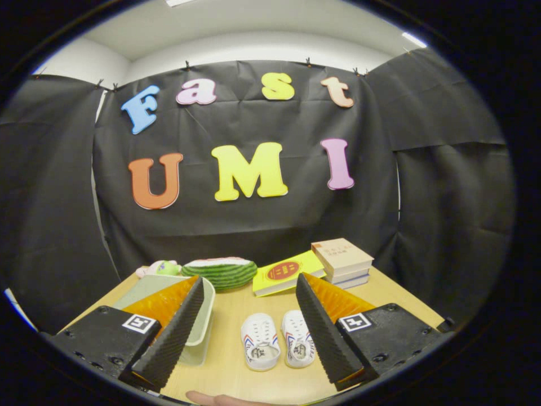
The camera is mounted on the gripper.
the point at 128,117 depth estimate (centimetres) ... 74.1
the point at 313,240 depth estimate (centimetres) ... 93.3
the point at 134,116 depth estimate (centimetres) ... 75.3
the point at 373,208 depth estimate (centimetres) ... 96.0
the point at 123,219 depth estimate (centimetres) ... 77.8
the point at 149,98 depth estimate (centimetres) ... 75.9
